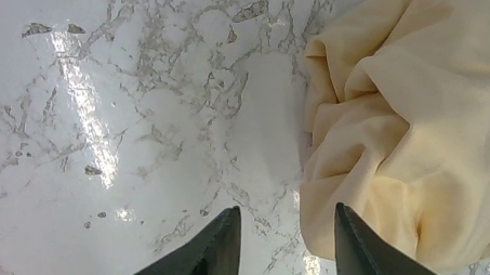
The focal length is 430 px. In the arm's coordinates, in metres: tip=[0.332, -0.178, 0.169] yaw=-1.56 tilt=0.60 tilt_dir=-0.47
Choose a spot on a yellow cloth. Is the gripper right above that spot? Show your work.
Yellow cloth: pixel (434, 121)
Spot straight below the gripper: (219, 112)
Error right in the image: about 0.072 m
Error up in the image: about 0.021 m (measured in the arm's xy plane; from this camera angle, the point appears below the landing spot)
Image right, in the arm's axes = (cos(yaw), sin(yaw)) = (cos(-1.56), sin(-1.56)) = (0.011, -1.000)
Image up, in the arm's axes = (-sin(yaw), cos(yaw)) = (1.000, 0.011)
Move = error right * image right + error up * image up = 0.072 * (0.011, -1.000) + 0.021 * (1.000, 0.011) = (0.022, -0.072) m
New position = tip + move = (0.332, -0.178) + (0.022, -0.072) = (0.354, -0.250) m
Distance to move = sqrt(0.022^2 + (-0.072)^2) = 0.075 m
Lined up (within 0.02 m)? 0.075 >= 0.02, so no
